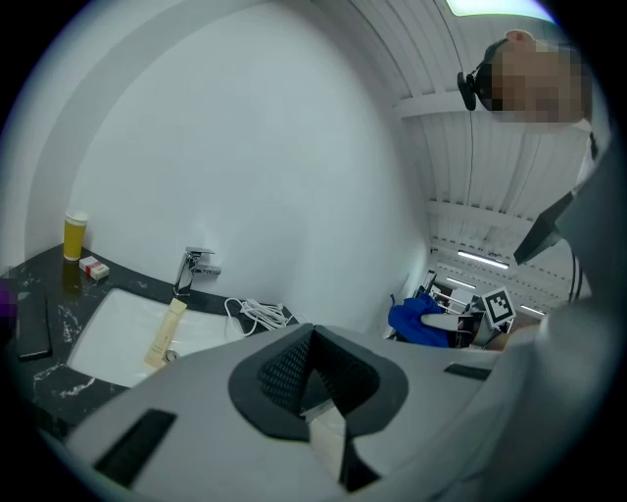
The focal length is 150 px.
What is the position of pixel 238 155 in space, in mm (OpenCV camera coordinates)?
(-364, -451, 576)

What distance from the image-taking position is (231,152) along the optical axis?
0.553m

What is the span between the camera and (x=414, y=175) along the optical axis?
1991 mm

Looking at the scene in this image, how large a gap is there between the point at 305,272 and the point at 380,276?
137.7cm

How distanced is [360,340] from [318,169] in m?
0.995

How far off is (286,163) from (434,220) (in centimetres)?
432.2

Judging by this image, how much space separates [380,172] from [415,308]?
1498 millimetres

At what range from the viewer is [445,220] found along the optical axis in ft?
10.242

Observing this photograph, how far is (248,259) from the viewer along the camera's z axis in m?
0.772

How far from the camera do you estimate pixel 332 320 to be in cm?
151.5

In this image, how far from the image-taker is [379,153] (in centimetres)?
125.6

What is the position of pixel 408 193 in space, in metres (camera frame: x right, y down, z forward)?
(1.366, -0.863, 1.922)

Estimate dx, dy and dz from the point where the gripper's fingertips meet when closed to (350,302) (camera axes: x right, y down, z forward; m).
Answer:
(0.384, 0.538, 1.528)

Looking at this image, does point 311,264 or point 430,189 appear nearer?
point 311,264

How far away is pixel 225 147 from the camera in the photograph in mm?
528

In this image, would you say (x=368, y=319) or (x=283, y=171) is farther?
(x=368, y=319)

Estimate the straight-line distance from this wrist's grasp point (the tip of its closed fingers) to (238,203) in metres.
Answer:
0.727

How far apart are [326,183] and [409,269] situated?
2997mm

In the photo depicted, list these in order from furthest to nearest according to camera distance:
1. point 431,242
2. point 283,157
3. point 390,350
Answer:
point 431,242
point 283,157
point 390,350

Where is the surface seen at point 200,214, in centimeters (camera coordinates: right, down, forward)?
(-51.8, -16.6, 55.3)

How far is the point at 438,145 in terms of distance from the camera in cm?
169.5

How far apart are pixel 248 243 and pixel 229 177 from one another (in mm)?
341

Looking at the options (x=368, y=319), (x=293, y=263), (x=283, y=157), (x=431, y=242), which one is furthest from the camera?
(x=431, y=242)

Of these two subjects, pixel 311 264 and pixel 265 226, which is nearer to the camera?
pixel 265 226

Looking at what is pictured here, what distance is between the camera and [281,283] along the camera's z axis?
963 mm

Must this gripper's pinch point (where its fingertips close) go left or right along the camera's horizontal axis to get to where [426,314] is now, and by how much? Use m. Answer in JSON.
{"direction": "right", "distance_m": 0.212}

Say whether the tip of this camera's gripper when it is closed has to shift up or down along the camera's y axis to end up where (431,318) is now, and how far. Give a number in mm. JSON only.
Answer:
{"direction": "down", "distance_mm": 77}
